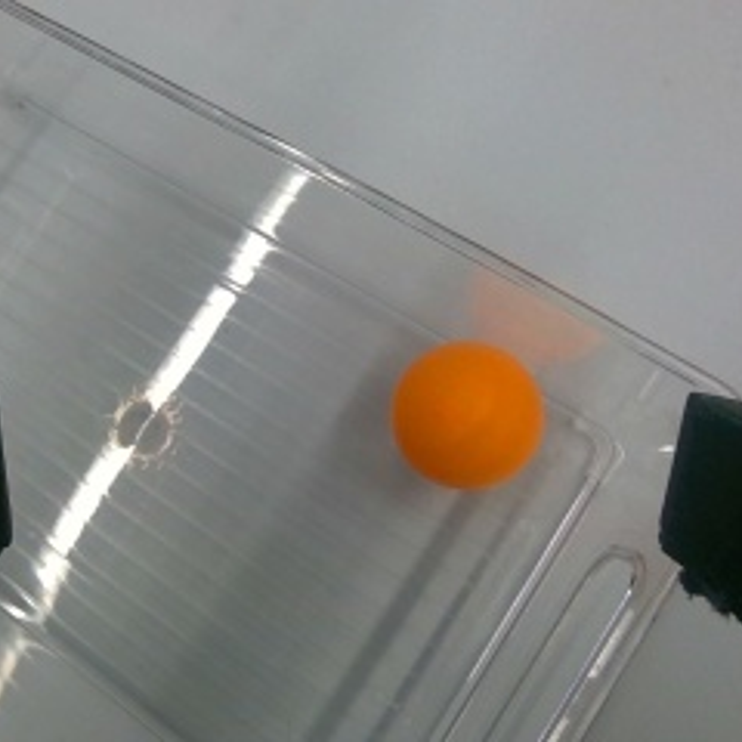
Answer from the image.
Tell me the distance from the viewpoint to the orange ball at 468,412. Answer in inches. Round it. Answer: 7 inches from the camera.
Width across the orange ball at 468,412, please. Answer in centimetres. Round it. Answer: It measures about 4 centimetres.
